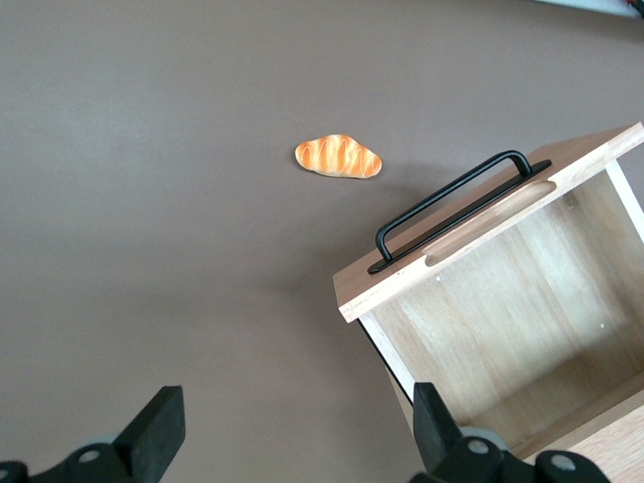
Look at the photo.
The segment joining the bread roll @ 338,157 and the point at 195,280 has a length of 0.304 meters.
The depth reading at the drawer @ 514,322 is 0.451 meters.
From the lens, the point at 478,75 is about 0.613 meters away.
